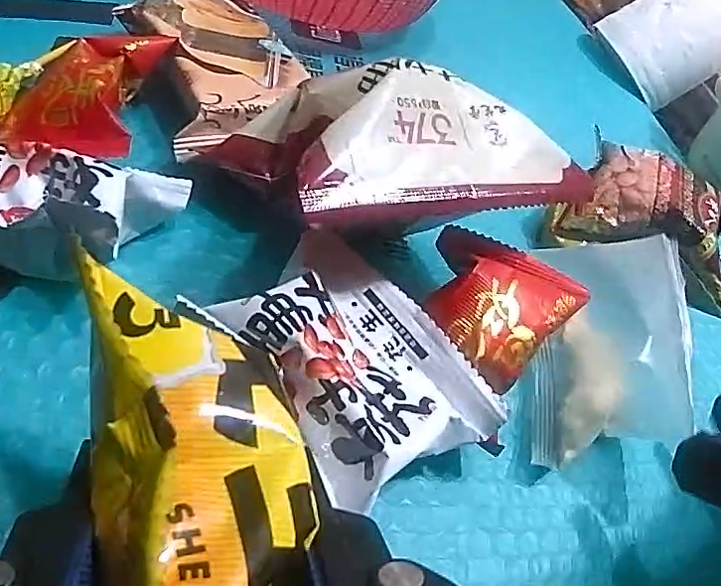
* **point (418, 112) → point (121, 57) length (millimetres):** 108
* **camera depth of point (418, 112) (millimetres):** 157
* **est. distance point (633, 70) to point (165, 48) (millimetres):** 336
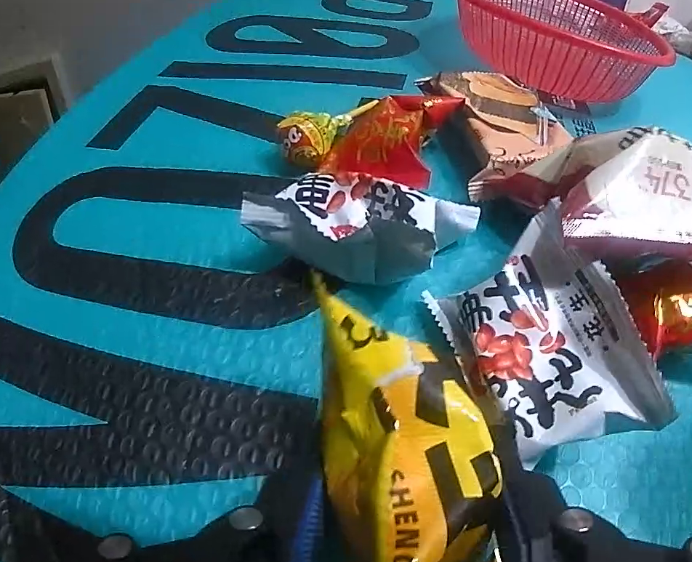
* **point (60, 302) → point (256, 435) length (millimetres):** 102
* **camera depth of point (430, 407) (millimetres):** 88
* **est. distance point (430, 407) to point (347, 61) (millimetres):** 266
